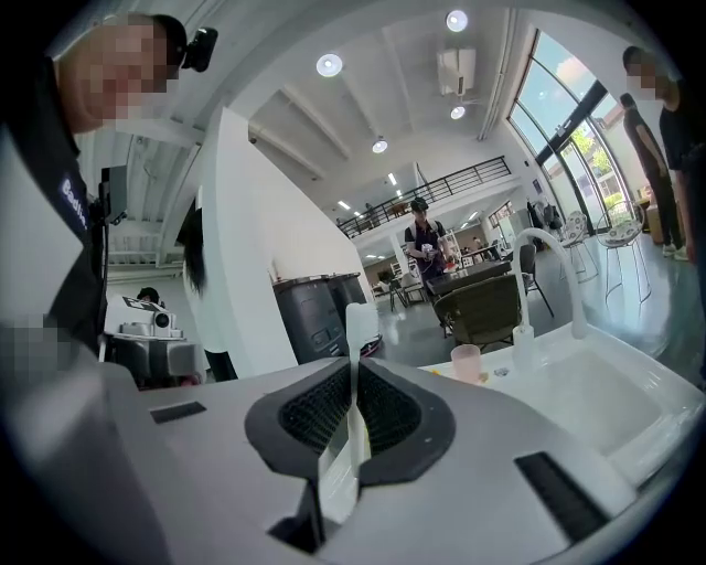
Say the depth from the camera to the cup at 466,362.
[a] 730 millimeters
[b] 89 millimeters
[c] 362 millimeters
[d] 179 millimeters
[c] 362 millimeters
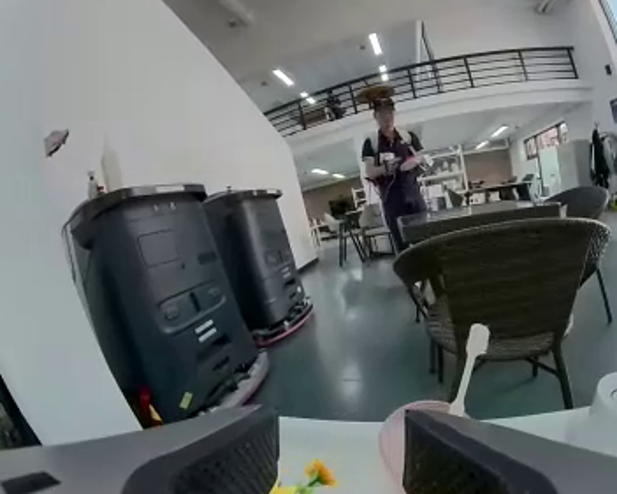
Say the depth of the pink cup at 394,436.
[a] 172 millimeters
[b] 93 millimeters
[a] 172 millimeters
